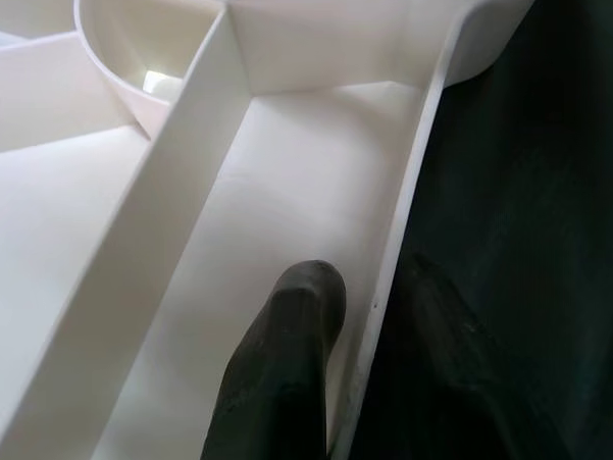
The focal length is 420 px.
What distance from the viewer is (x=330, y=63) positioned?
0.489 feet

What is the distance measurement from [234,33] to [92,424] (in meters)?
0.12

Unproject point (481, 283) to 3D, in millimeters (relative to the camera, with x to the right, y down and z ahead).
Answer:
(51, 15, 120)

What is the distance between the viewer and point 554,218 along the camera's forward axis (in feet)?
0.41

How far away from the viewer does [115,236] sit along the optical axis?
10.2cm

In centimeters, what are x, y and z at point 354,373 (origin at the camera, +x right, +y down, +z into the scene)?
(0.9, 2.5, 7.4)

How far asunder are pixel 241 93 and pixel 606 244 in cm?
12.8

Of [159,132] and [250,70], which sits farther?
[250,70]

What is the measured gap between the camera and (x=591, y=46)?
15.2 cm

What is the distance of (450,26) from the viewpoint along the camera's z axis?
0.392ft

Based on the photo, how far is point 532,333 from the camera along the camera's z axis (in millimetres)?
110

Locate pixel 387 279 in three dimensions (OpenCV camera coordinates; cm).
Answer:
(1.5, 0.9, 7.8)

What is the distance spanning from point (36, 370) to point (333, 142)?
4.17 inches

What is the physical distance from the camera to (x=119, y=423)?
0.368 feet

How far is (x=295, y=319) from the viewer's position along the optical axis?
0.229 feet

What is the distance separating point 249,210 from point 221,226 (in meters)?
0.01

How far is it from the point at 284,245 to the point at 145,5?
9.4 cm

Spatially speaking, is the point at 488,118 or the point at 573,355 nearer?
the point at 573,355

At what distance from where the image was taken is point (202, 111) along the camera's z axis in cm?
13.2

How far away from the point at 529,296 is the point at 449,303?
0.06m

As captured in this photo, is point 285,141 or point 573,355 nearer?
point 573,355
